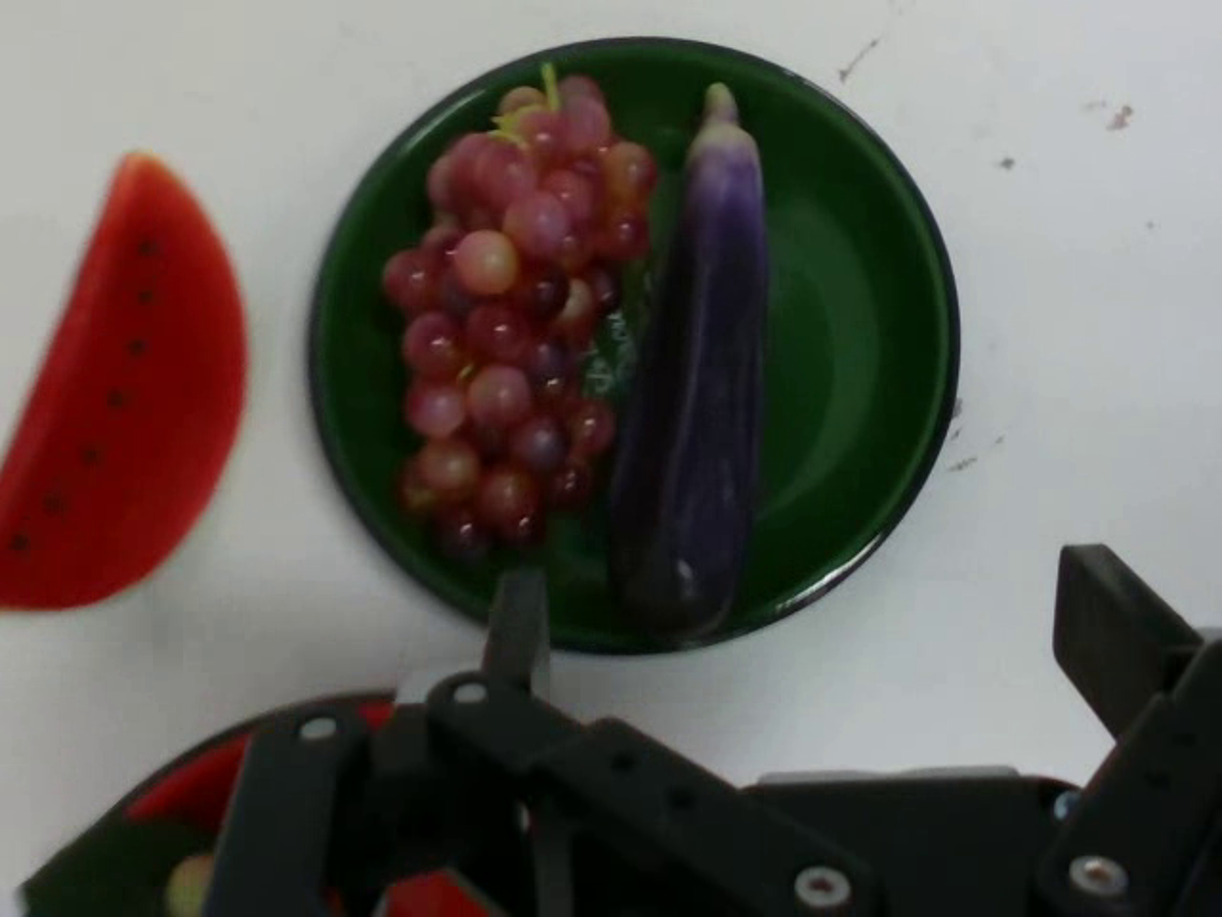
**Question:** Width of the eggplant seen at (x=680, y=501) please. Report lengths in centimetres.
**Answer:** 4.2 cm

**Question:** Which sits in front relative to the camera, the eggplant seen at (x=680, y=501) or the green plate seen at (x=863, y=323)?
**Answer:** The eggplant

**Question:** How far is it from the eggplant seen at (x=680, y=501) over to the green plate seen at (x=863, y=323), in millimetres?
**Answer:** 113 mm

